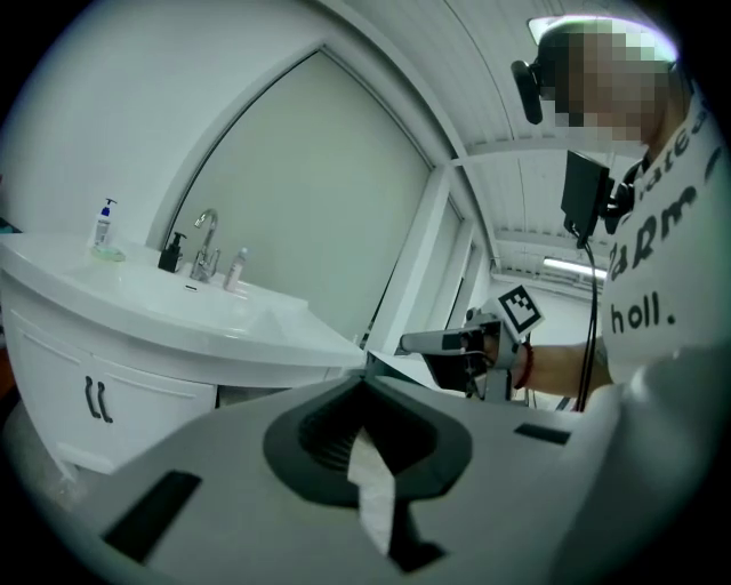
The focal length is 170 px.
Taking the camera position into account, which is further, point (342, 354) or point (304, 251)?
point (304, 251)

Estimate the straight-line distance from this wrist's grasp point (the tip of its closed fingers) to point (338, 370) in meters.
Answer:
0.45

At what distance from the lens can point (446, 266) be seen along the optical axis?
2244 millimetres

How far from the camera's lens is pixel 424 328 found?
7.203 ft

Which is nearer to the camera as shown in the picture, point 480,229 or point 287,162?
point 287,162

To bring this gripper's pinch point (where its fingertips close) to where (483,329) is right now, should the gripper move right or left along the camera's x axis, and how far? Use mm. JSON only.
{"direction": "right", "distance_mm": 139}

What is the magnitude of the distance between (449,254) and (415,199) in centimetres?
103.9

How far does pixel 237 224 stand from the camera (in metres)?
0.74

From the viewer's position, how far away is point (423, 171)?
155.6 cm

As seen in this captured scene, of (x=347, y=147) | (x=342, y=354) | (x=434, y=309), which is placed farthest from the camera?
(x=434, y=309)

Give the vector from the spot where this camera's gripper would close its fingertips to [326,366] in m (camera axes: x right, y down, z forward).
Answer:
(-0.106, 0.144, 0.322)

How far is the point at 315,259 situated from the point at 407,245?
925 mm

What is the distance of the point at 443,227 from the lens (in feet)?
6.59

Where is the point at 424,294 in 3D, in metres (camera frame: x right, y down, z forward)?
(0.740, 0.023, 2.003)

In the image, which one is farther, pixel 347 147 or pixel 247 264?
pixel 347 147

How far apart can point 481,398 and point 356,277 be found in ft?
4.02

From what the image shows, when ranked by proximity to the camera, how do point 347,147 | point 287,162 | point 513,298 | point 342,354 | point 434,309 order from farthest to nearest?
point 434,309, point 347,147, point 287,162, point 342,354, point 513,298

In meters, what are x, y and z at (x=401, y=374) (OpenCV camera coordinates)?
(0.192, 0.409, 0.797)

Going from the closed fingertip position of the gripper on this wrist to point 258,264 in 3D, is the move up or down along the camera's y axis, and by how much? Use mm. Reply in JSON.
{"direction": "up", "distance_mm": 210}

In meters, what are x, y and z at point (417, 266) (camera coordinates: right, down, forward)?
(0.495, -0.233, 1.511)

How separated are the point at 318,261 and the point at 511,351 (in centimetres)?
109.1

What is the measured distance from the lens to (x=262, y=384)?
0.36 m

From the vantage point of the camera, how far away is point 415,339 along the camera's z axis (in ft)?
0.68

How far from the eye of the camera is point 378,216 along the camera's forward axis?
1335 mm

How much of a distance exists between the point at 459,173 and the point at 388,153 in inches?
43.84

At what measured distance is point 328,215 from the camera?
106.3 cm

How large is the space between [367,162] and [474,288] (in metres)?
2.54
